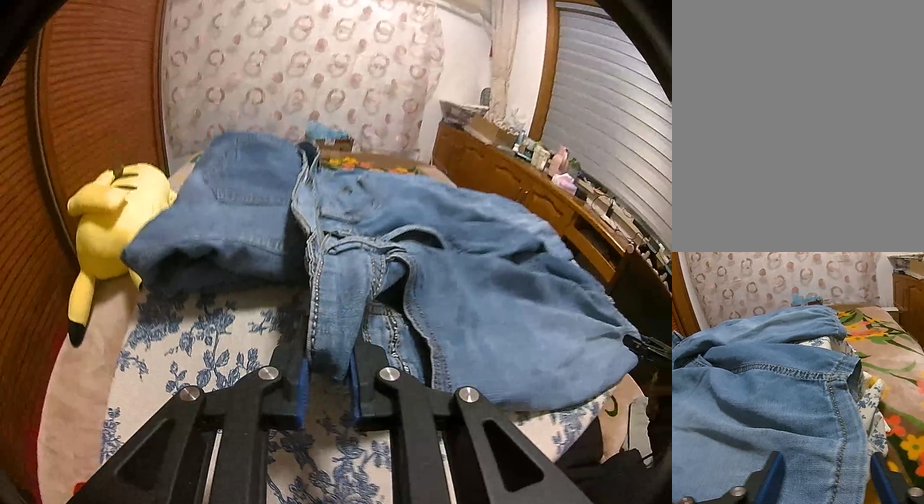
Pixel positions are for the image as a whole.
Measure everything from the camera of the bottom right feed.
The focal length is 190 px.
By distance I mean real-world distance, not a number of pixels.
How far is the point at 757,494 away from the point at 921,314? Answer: I get 1.71 metres.
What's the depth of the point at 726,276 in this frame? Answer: I'd say 1.83 metres.
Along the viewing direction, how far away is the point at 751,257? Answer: Depth: 1.72 metres.
